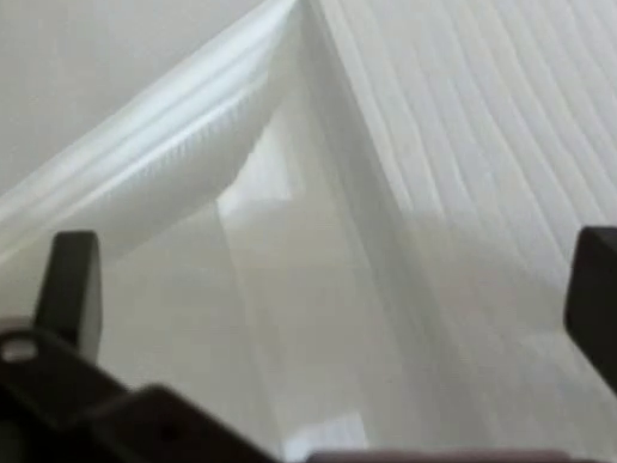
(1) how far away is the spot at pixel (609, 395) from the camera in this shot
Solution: 0.174m
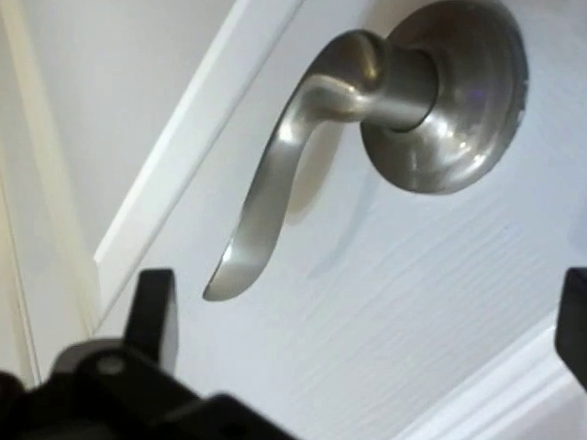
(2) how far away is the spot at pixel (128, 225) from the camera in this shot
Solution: 0.439m
